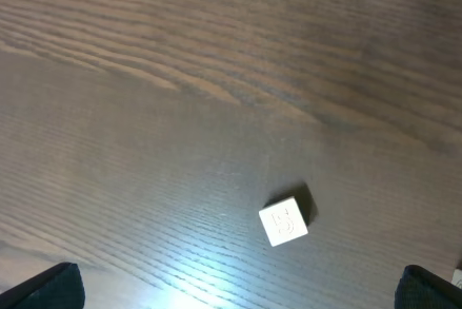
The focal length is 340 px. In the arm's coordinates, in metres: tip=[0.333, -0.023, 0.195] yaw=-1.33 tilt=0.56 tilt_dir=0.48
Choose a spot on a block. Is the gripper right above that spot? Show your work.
Block: at (283, 223)
Going straight down, the gripper lands at: (268, 222)
Gap right in the image ≈ 0.012 m
Gap up in the image ≈ -0.001 m
Image right, in the arm's axes = (cos(yaw), sin(yaw)) = (cos(-1.33), sin(-1.33)) = (0.238, -0.971)
Image up, in the arm's axes = (-sin(yaw), cos(yaw)) = (0.971, 0.238)
Move = gap right · image right + gap up · image up = 0.012 · (0.238, -0.971) + (-0.001) · (0.971, 0.238) = (0.002, -0.012) m
New position = tip + move = (0.333, -0.023) + (0.002, -0.012) = (0.335, -0.035) m
Distance to move = √(0.002² + (-0.012)²) = 0.012 m
Lined up (within 0.02 m)? 0.012 < 0.02, so yes
